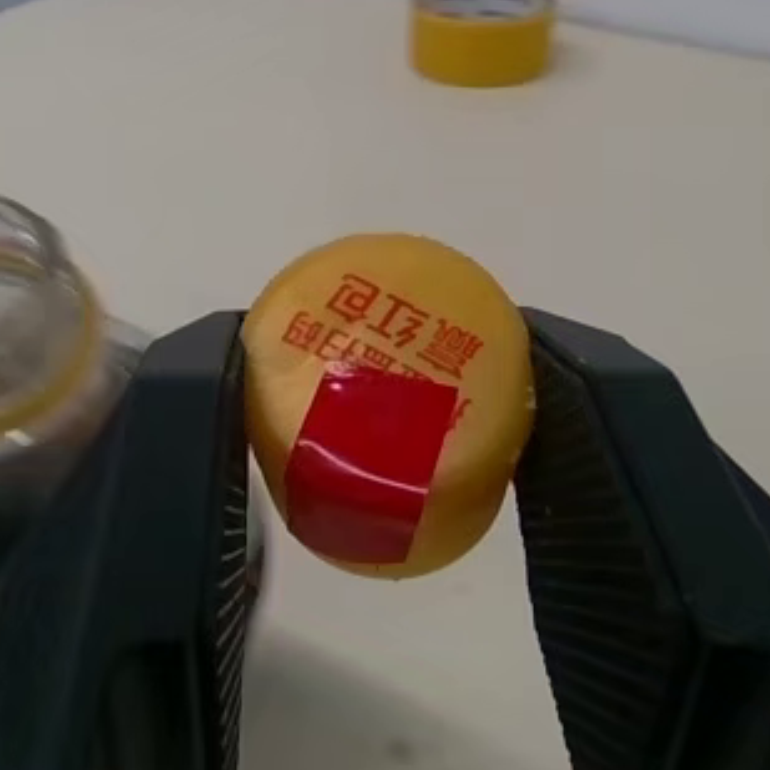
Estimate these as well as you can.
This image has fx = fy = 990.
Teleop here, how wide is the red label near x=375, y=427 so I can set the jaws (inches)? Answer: about 0.4in
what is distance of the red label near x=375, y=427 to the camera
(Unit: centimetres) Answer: about 8.1cm
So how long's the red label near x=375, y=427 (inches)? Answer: about 0.7in
